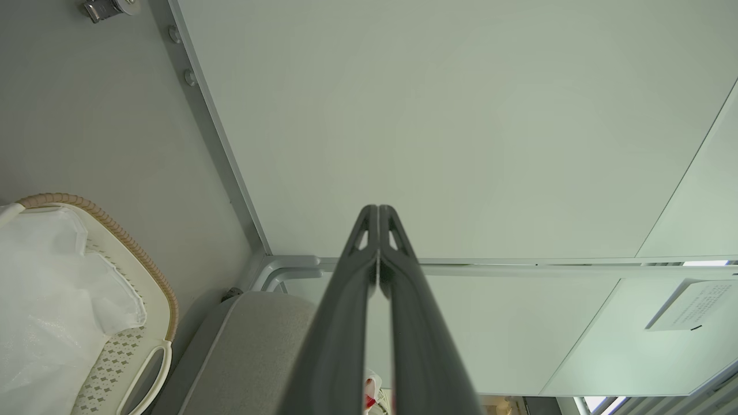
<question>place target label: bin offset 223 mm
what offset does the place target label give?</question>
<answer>223 mm</answer>
<question>What's the 3D distance the spot at pixel x=556, y=171 to the spot at pixel x=142, y=82? Round it.</question>
<answer>roughly 36 inches</answer>
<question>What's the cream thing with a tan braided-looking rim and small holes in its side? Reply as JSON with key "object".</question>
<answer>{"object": "basket"}</answer>
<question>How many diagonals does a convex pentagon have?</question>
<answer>A convex pentagon has five diagonals.</answer>
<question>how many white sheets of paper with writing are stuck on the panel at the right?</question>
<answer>just one</answer>
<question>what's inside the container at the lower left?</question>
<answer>a white translucent plastic bag</answer>
